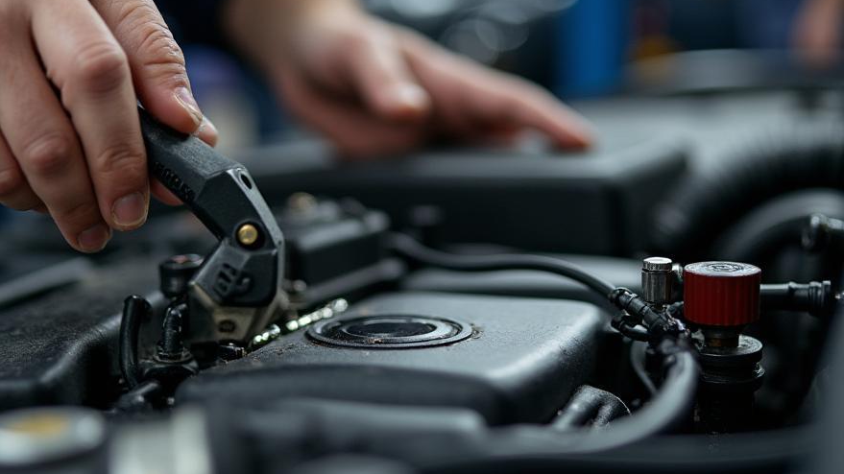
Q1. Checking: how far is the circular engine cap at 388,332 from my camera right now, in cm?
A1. 71.7 centimeters

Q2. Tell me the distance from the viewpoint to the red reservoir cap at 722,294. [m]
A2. 0.694 meters

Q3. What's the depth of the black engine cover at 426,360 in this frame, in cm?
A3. 66.3 centimeters

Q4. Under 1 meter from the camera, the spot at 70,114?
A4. Yes

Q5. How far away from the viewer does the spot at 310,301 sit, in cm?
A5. 82.6 centimeters

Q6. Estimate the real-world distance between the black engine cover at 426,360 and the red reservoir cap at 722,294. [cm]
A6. 12.8 centimeters

